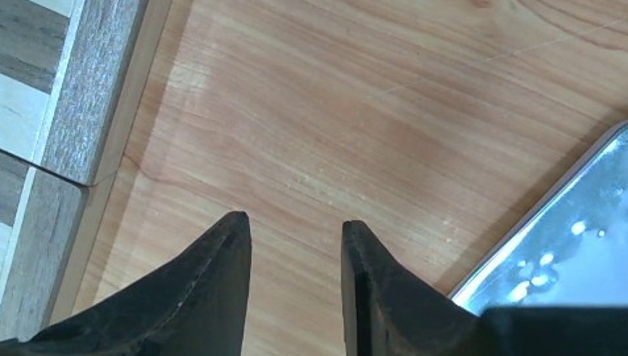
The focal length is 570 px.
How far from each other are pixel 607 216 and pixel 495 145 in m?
0.051

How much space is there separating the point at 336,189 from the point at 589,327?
0.199 metres

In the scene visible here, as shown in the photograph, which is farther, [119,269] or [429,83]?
[119,269]

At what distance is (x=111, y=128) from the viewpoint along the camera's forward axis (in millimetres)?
214

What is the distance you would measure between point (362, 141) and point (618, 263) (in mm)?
113

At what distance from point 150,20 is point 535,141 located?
0.498 feet

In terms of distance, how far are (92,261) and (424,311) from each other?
0.209m

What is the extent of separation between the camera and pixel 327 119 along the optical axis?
224mm

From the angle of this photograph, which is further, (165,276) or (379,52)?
(379,52)

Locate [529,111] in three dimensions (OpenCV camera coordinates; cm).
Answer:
(8.2, -2.5, 21.4)

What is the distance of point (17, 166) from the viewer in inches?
8.58

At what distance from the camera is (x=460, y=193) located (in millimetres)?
227

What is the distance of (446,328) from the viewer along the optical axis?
7.4cm

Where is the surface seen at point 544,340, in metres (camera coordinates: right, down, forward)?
(0.014, 0.010, 0.033)

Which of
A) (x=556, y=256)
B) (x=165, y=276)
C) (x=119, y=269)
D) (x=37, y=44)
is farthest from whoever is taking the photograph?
(x=119, y=269)

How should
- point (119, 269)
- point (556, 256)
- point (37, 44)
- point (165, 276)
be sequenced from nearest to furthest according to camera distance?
point (165, 276), point (37, 44), point (556, 256), point (119, 269)

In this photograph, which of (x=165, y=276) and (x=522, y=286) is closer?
(x=165, y=276)

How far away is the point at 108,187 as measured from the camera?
0.777 ft

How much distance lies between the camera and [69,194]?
0.219 meters

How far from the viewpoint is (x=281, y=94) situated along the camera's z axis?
0.223 m

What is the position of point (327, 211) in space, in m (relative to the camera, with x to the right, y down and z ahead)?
(0.006, 0.014, 0.236)

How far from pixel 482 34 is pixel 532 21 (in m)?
0.018

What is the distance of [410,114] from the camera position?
21.9cm
